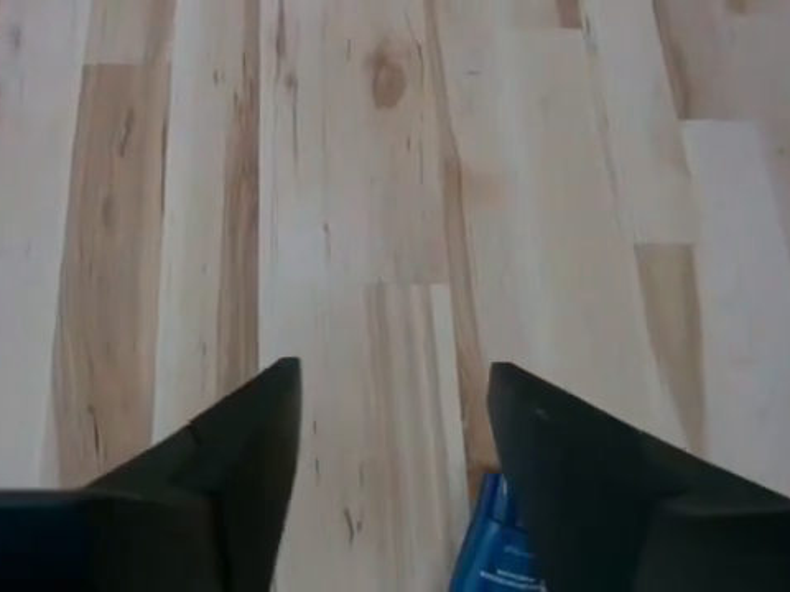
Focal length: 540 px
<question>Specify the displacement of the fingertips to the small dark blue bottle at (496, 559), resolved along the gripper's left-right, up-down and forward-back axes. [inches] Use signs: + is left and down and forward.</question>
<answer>(-1.8, 4.1, 2.3)</answer>
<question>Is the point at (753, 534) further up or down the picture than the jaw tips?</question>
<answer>down</answer>
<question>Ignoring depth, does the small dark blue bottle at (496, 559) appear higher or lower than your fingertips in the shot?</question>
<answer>lower</answer>
